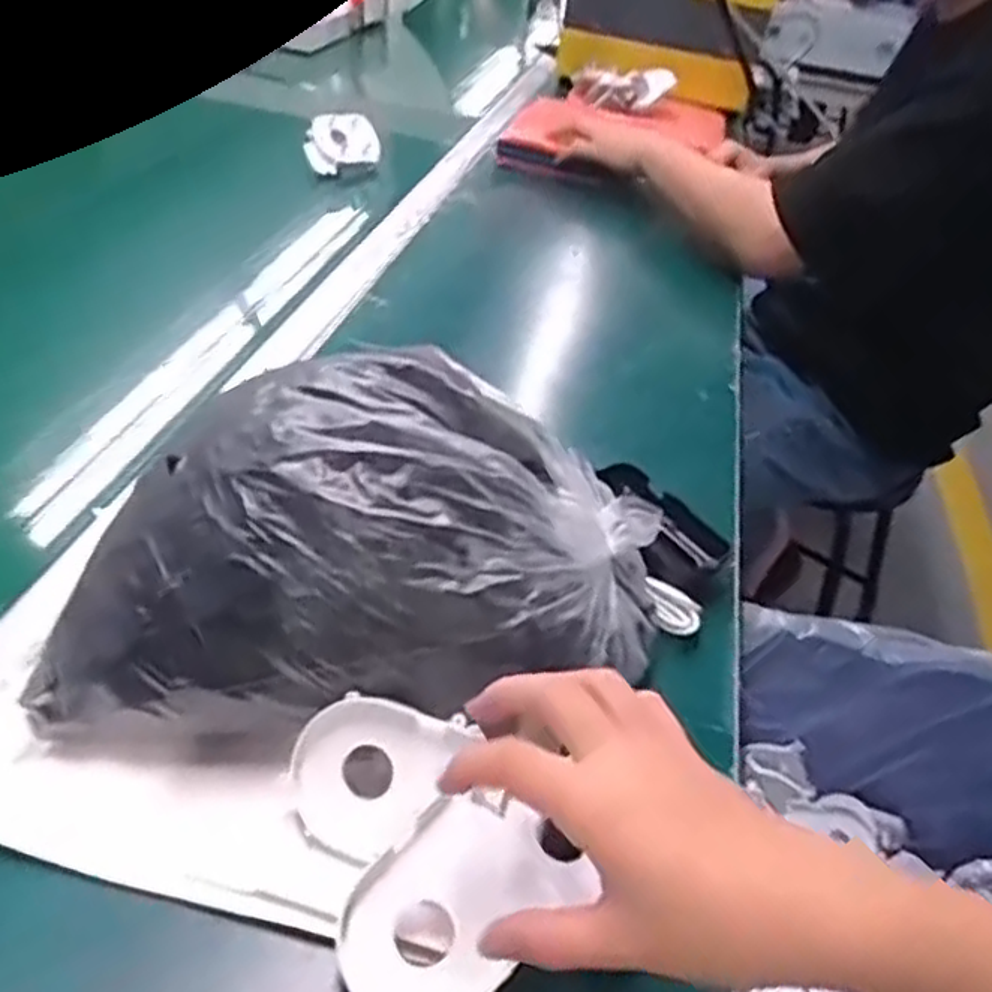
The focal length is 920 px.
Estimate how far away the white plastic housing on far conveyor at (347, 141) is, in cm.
106.1
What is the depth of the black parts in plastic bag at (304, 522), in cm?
45.1
